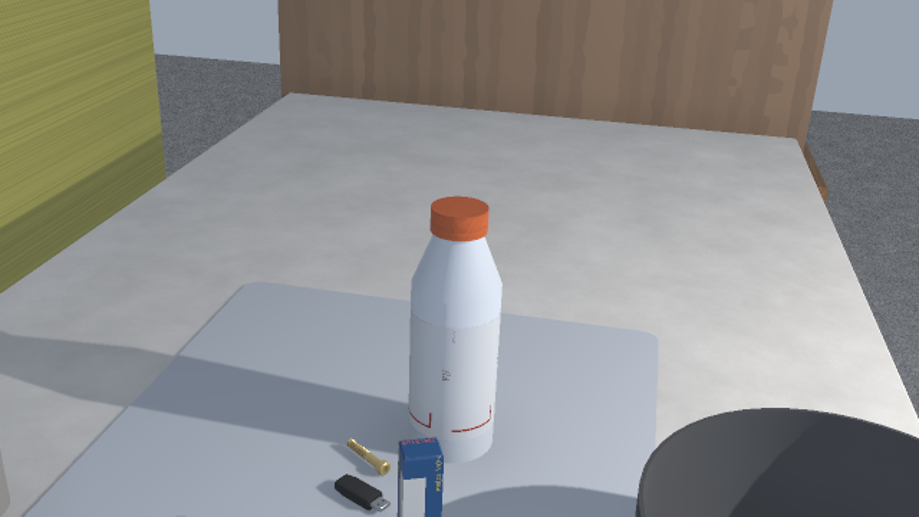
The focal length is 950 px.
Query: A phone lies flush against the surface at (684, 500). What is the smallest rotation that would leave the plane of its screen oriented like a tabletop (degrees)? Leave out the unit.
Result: 83
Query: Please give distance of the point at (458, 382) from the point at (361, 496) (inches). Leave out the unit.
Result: 3
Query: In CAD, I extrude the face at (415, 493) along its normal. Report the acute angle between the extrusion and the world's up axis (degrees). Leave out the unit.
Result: 90
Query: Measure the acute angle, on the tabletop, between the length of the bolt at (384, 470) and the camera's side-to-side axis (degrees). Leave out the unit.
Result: 47
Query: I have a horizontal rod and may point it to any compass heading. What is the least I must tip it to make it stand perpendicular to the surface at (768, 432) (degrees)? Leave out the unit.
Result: 1
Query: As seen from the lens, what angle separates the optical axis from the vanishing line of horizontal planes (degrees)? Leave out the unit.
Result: 25
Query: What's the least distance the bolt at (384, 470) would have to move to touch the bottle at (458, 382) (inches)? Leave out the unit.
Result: 1
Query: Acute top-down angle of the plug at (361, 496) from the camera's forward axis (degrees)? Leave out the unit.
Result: 53
